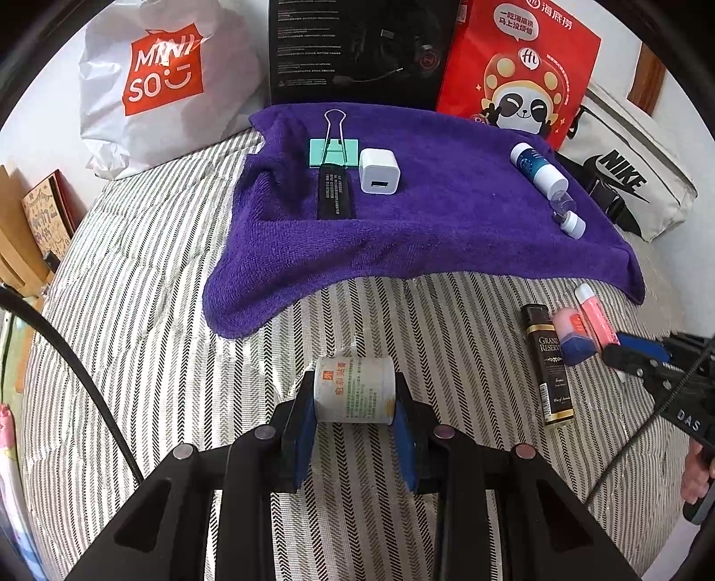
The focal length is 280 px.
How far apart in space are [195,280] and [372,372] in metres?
0.123

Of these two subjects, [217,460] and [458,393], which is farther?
[458,393]

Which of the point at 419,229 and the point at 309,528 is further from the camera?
the point at 419,229

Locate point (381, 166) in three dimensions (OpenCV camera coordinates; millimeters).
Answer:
(20, -102, 174)

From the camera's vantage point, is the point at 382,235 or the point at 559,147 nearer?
the point at 382,235

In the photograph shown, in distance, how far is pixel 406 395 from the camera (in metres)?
0.099

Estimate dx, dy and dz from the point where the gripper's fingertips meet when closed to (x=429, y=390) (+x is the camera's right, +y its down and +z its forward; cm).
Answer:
(3.8, 0.5, -0.3)

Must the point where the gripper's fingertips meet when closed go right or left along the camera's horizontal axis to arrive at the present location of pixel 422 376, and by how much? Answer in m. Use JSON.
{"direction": "right", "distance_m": 0.035}

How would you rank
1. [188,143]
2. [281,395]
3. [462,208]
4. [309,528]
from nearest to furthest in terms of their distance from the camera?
[309,528] → [281,395] → [462,208] → [188,143]

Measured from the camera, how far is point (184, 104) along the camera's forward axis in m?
0.167

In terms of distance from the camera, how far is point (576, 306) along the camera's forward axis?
0.537 feet

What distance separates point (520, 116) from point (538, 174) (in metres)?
0.122

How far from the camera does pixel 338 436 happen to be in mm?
114

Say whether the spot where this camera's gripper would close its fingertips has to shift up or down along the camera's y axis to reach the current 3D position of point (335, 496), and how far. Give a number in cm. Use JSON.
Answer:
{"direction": "down", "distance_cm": 4.7}

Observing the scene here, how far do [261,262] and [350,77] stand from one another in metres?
0.272

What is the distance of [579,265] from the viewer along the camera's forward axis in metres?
0.163

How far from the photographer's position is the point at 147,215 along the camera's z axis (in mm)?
180

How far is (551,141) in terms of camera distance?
28.6 centimetres

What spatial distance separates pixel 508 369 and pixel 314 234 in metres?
0.128

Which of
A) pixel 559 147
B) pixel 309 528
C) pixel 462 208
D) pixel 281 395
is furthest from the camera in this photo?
pixel 559 147

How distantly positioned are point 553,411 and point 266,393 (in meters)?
0.153

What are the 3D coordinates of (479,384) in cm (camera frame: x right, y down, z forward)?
(6.7, 3.9, 13.1)

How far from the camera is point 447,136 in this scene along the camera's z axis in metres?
0.256

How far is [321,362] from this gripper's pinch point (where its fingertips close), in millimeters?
28

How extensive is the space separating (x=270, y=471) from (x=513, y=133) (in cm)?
40.5

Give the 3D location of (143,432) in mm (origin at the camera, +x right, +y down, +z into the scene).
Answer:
(-109, 64, 101)

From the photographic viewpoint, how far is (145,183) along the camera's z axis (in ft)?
0.679
